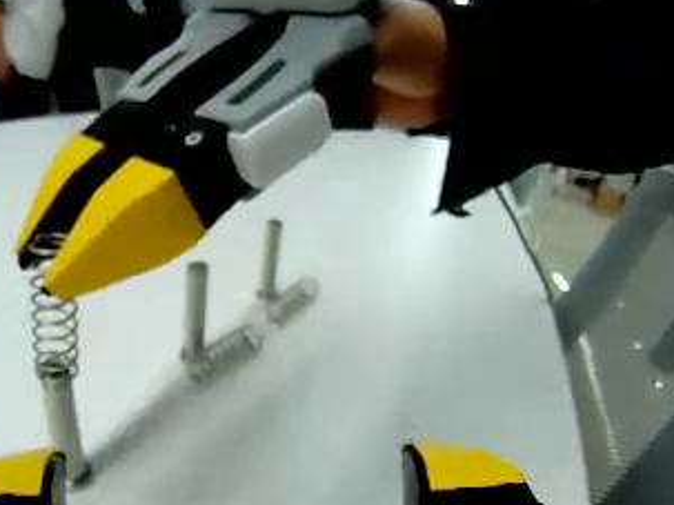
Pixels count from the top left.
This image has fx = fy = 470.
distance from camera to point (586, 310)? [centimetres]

Around 36.5 cm.

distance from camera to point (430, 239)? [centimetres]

Around 53.3 cm.

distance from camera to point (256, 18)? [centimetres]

Around 16.7 cm.

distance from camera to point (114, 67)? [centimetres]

Around 129.1 cm.

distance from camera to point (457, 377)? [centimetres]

Around 28.5 cm.

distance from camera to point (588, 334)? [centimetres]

Around 34.9 cm.

